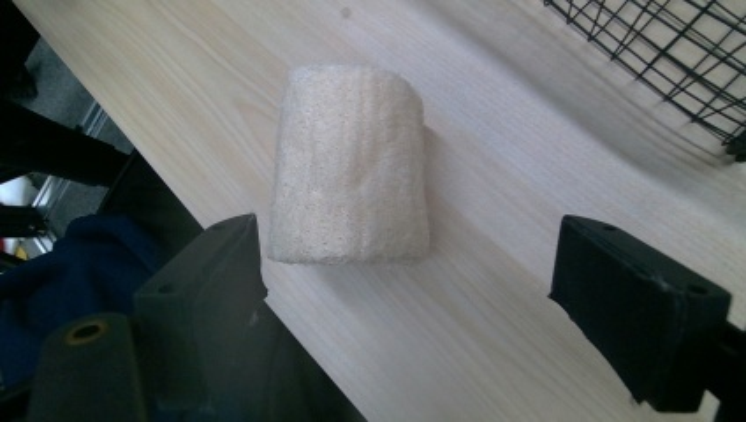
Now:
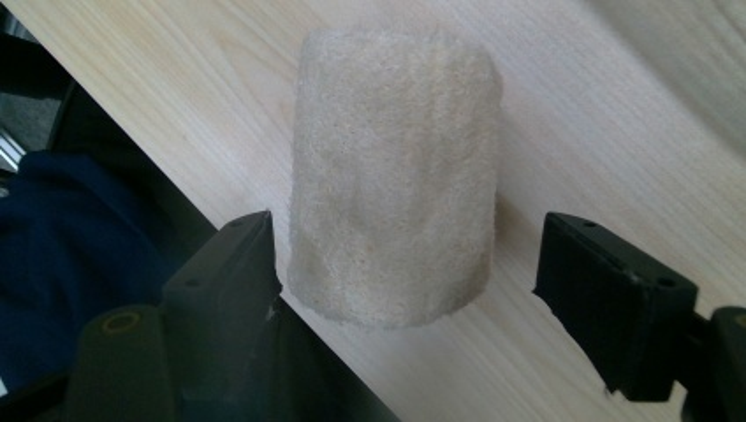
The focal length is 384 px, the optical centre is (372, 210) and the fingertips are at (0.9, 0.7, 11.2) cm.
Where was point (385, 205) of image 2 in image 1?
[330, 168]
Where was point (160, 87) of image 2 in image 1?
[192, 141]
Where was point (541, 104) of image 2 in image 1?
[464, 128]
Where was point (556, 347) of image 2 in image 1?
[505, 334]
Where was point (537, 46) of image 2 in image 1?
[458, 89]
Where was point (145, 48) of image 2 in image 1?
[184, 114]
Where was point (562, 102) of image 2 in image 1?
[479, 126]
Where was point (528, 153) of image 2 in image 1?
[460, 165]
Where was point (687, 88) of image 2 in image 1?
[564, 108]
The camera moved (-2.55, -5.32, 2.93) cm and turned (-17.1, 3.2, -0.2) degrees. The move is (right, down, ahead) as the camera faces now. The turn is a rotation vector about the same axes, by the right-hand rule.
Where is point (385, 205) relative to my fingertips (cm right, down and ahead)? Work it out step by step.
Same point in image 1: (330, 168)
Lens distortion: small
Corrected for the turn = (330, 168) rotated by (17.1, -3.2, 0.2) degrees = (304, 43)
Parallax in y = 43 - 205 = -162 px
Pixels from centre = 43 - 210 = -167 px
Depth = (focal length · move down - pixels from centre · move ahead) / parallax = (384 · (-5.32) - (-167) · 2.93) / (-162) = (-2042.88 - (-489.31)) / (-162) = -1553.57 / (-162) = 9.6 cm
Right of the camera = (x - centre x) · depth / focal length = (385 - 372) · 9.6 / 384 = 0.3 cm
Down from the camera = (y - centre y) · depth / focal length = (205 - 210) · 9.6 / 384 = -0.1 cm
Offset = (right, down, depth) - fingertips = (0.3, -0.1, 9.6) - (0.9, 0.7, 11.2) = (-0.6, -0.8, -1.6) cm
Would the fingertips close on that exact spot? maybe
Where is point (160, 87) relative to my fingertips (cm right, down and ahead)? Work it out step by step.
Same point in image 1: (192, 141)
Lens distortion: small
Corrected for the turn = (192, 141) rotated by (17.1, -3.2, 0.2) degrees = (144, 7)
Parallax in y = 7 - 87 = -80 px
Pixels from centre = 7 - 210 = -203 px
Depth = (focal length · move down - pixels from centre · move ahead) / parallax = (384 · (-5.32) - (-203) · 2.93) / (-80) = (-2042.88 - (-594.79)) / (-80) = -1448.09 / (-80) = 18.1 cm
Right of the camera = (x - centre x) · depth / focal length = (160 - 372) · 18.1 / 384 = -10.0 cm
Down from the camera = (y - centre y) · depth / focal length = (87 - 210) · 18.1 / 384 = -5.8 cm
Offset = (right, down, depth) - fingertips = (-10.0, -5.8, 18.1) - (0.9, 0.7, 11.2) = (-10.9, -6.5, 6.9) cm
Would the fingertips close on that exact spot? no
